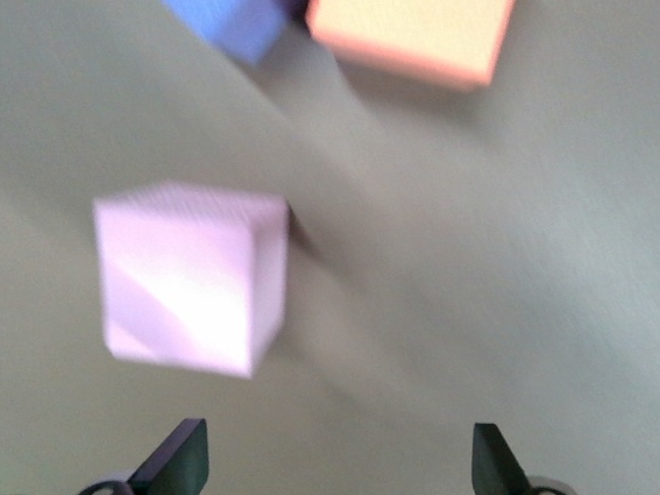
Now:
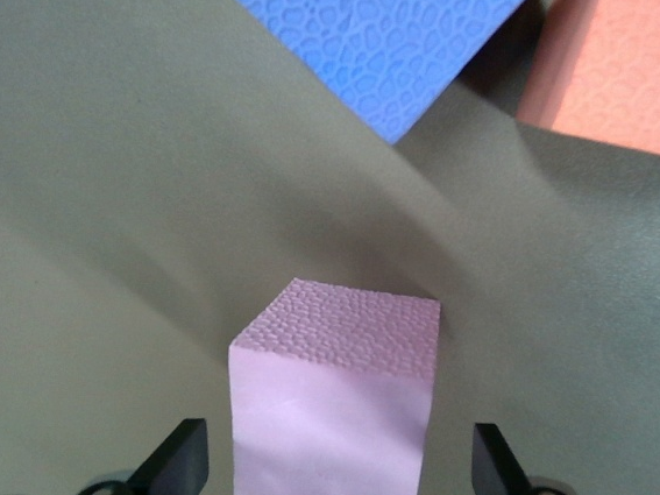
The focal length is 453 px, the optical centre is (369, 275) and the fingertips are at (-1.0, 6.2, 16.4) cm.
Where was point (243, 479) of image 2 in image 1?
[114, 322]
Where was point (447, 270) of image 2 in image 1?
[288, 173]
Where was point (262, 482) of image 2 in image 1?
[130, 324]
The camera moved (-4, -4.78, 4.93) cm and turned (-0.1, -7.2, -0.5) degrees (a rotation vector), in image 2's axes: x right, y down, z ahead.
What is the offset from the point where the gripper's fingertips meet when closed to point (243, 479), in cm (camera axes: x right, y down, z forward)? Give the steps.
Match in image 1: (114, 322)
Lens distortion: small
With the camera's turn undone = (114, 322) rotated by (0.1, 7.2, 0.5) degrees = (184, 317)
Disparity in y = 317 - 479 = -162 px
Pixels from centre = 317 - 275 = 42 px
Depth = (focal length * move down - pixels from centre * move ahead) / disparity = (453 * (-4.78) - 42 * 4.93) / (-162) = (-2165.34 - 207.06) / (-162) = -2372.4 / (-162) = 14.6 cm
Right of the camera = (x - centre x) * depth / focal length = (243 - 369) * 14.6 / 453 = -4.1 cm
Down from the camera = (y - centre y) * depth / focal length = (479 - 275) * 14.6 / 453 = 6.6 cm
From the fingertips = (right, down, depth) - fingertips = (-4.1, 6.6, 14.6) - (-1.0, 6.2, 16.4) = (-3.1, 0.4, -1.8) cm
Would the fingertips close on that exact spot? maybe
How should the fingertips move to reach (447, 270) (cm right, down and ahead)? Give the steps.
Match in image 1: (288, 173)
Lens distortion: small
With the camera's turn undone = (288, 173) rotated by (0.1, 7.2, 0.5) degrees = (347, 173)
Disparity in x = 347 - 447 = -100 px
Pixels from centre = 347 - 369 = -22 px
Depth = (focal length * move right - pixels from centre * move ahead) / disparity = (453 * (-4) - (-22) * 4.93) / (-100) = (-1812 - (-108.46)) / (-100) = -1703.54 / (-100) = 17.0 cm
Right of the camera = (x - centre x) * depth / focal length = (447 - 369) * 17.0 / 453 = 2.9 cm
Down from the camera = (y - centre y) * depth / focal length = (270 - 275) * 17.0 / 453 = -0.2 cm
From the fingertips = (right, down, depth) - fingertips = (2.9, -0.2, 17.0) - (-1.0, 6.2, 16.4) = (3.9, -6.4, 0.6) cm
Would the fingertips close on that exact spot? no
